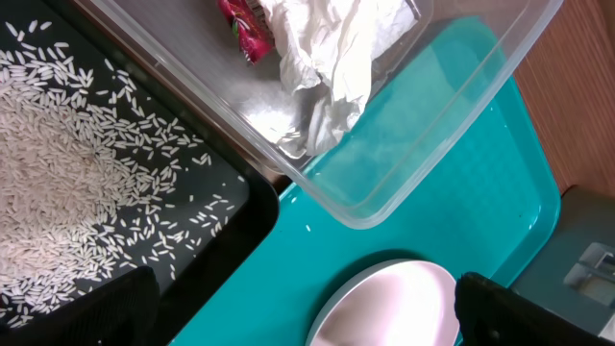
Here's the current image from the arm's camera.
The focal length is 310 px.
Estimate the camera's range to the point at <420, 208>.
30.8 centimetres
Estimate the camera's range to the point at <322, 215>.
26.6 centimetres
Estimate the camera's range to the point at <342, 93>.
18.9 centimetres
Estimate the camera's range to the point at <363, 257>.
29.4 centimetres
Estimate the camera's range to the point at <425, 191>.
30.6 centimetres
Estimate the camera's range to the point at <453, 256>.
34.4 centimetres
